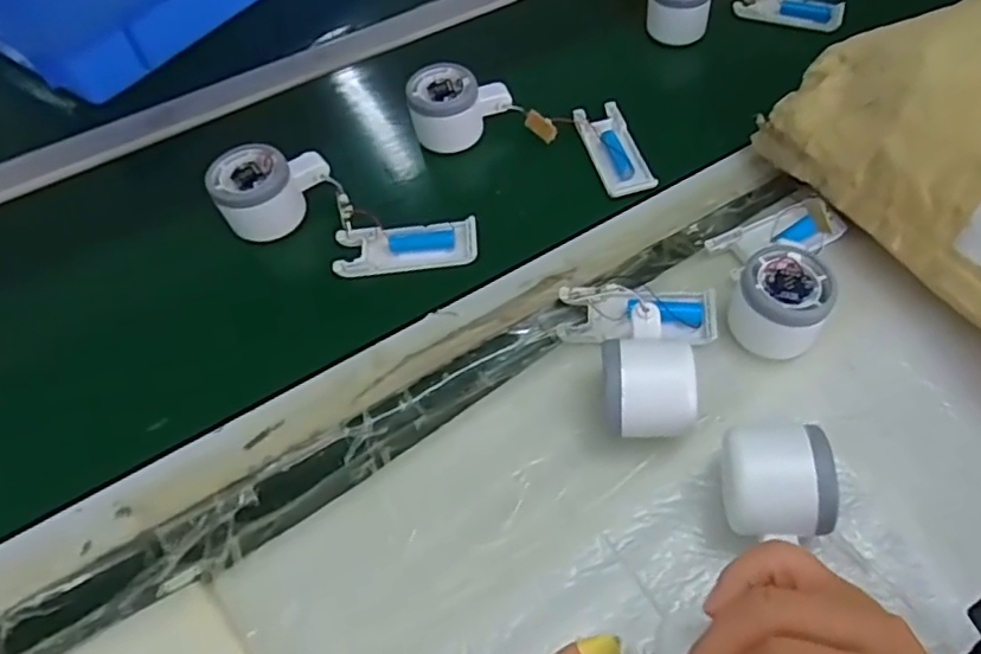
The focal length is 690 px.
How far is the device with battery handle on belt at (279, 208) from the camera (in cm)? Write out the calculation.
Edge pixels: (212, 162), (471, 261)
Physical size ≈ 21.0 cm
Size in the image = √((471 − 212)² + (261 − 162)²) = 277 px
Distance from the camera = focal length × physical size / size in the image = 690 × 21.0 / 277 = 52.3 cm
